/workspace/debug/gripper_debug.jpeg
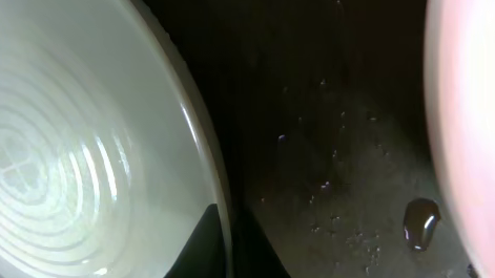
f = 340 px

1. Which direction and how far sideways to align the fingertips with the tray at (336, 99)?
2.7 centimetres right
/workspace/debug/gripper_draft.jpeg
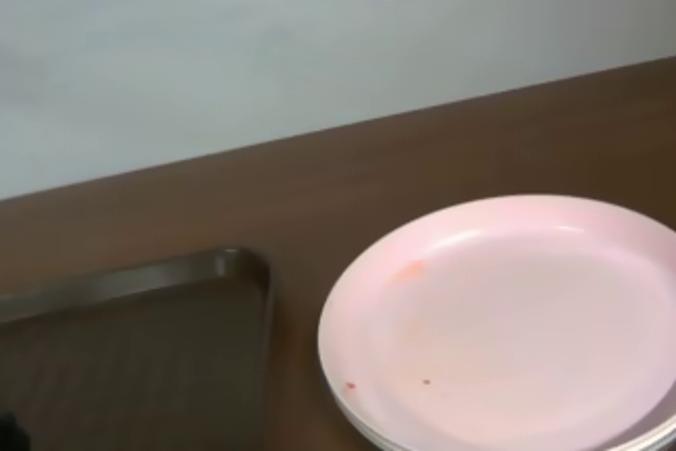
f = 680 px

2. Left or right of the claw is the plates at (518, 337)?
right
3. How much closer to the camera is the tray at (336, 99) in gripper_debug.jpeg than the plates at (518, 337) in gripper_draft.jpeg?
24.8 centimetres
